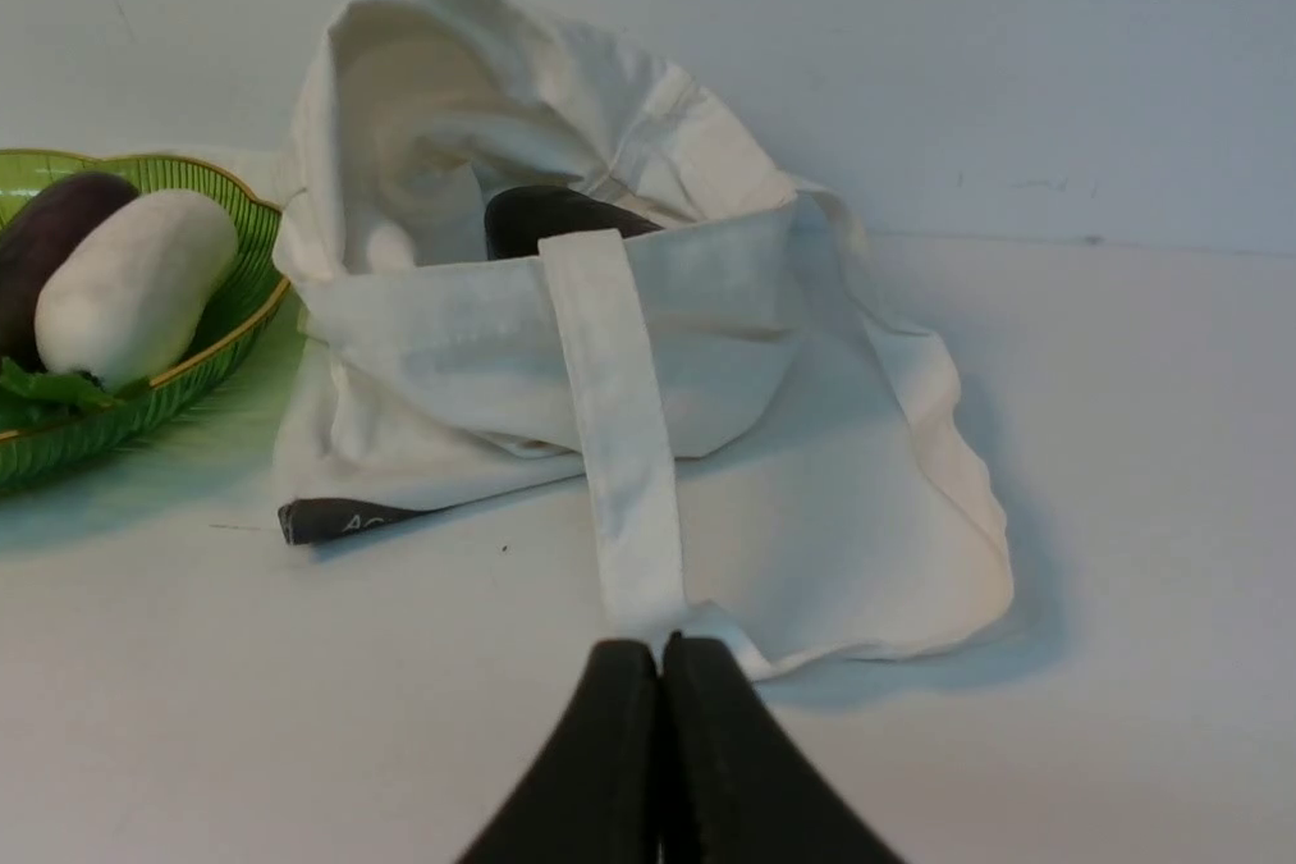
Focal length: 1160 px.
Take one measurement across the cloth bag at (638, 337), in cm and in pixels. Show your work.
True span ≈ 24.4 cm
Opposite edges: (279, 233), (955, 429)
Span in pixels = √((955 − 279)² + (429 − 233)²) = 704 px
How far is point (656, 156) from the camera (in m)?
0.494
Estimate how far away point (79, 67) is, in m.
0.558
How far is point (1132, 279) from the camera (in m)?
0.522
